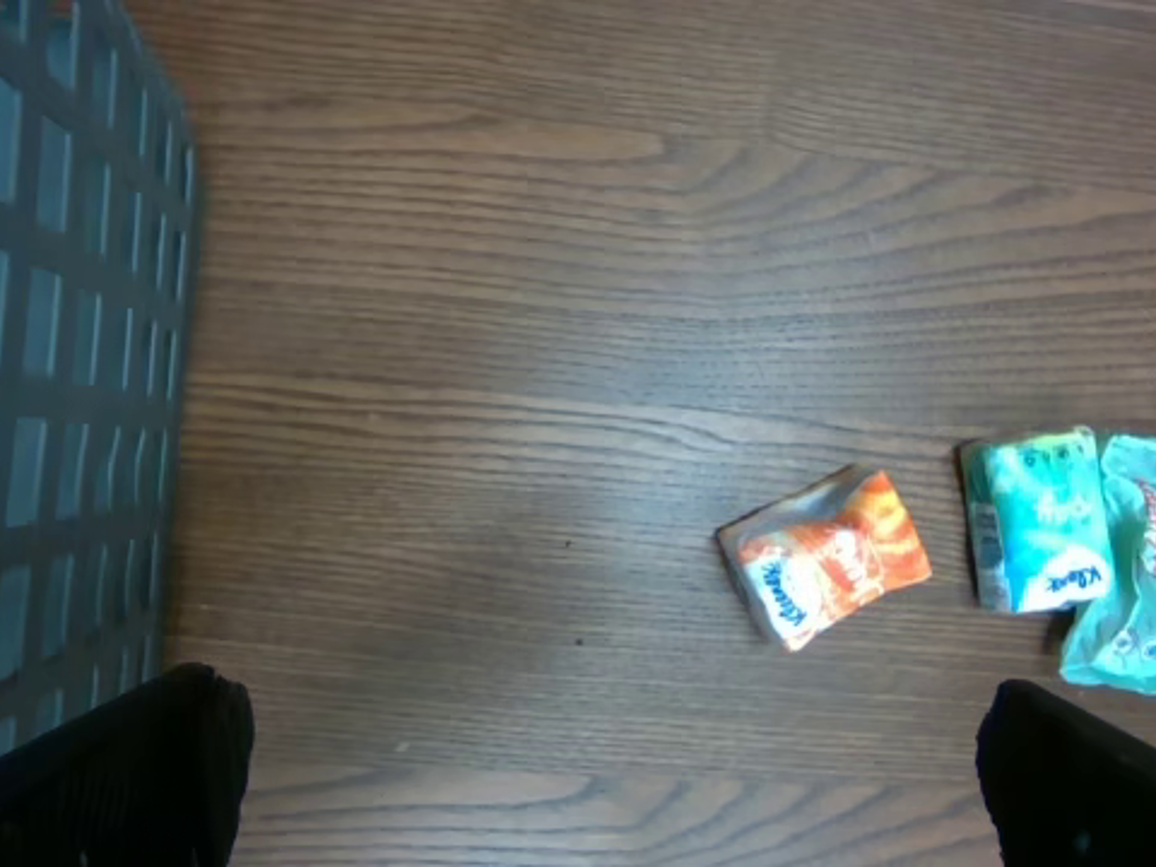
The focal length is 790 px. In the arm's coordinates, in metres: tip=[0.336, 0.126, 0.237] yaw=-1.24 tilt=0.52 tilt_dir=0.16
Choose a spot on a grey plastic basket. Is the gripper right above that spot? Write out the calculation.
Grey plastic basket: at (18, 196)
Where the gripper would land: (547, 544)
Gap right in the image ≈ -0.126 m
Gap up in the image ≈ 0.090 m
Image right, in the arm's axes = (cos(yaw), sin(yaw)) = (cos(-1.24), sin(-1.24)) = (0.325, -0.946)
Image up, in the arm's axes = (-sin(yaw), cos(yaw)) = (0.946, 0.325)
Move = gap right × image right + gap up × image up = -0.126 × (0.325, -0.946) + 0.090 × (0.946, 0.325) = (0.044, 0.148) m
Target = tip + move = (0.336, 0.126) + (0.044, 0.148) = (0.380, 0.274) m
Length of the move = √(0.044² + 0.148²) = 0.154 m
Lined up (within 0.02 m)? 0.154 ≥ 0.02, so no
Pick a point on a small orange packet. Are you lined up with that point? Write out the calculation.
Small orange packet: at (827, 550)
Where the gripper would land: (547, 544)
Gap right in the image ≈ 0.111 m
Gap up in the image ≈ 0.001 m
Image right, in the arm's axes = (cos(yaw), sin(yaw)) = (cos(-1.24), sin(-1.24)) = (0.325, -0.946)
Image up, in the arm's axes = (-sin(yaw), cos(yaw)) = (0.946, 0.325)
Move = gap right × image right + gap up × image up = 0.111 × (0.325, -0.946) + 0.001 × (0.946, 0.325) = (0.037, -0.105) m
Target = tip + move = (0.336, 0.126) + (0.037, -0.105) = (0.373, 0.021) m
Length of the move = √(0.037² + (-0.105)²) = 0.111 m
Lined up (within 0.02 m)? 0.111 ≥ 0.02, so no
